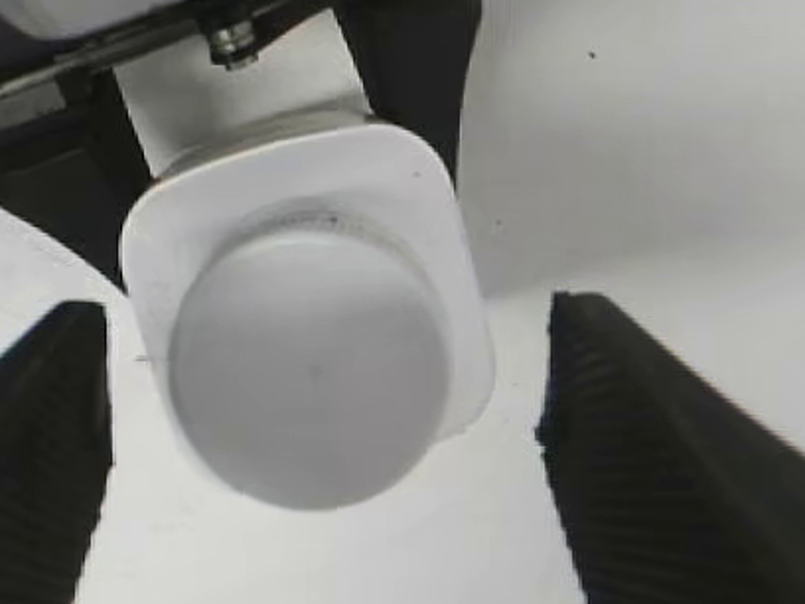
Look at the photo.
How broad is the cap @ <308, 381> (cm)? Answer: Something like 3.9 cm.
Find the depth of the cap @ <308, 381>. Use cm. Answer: 13.2 cm or so.
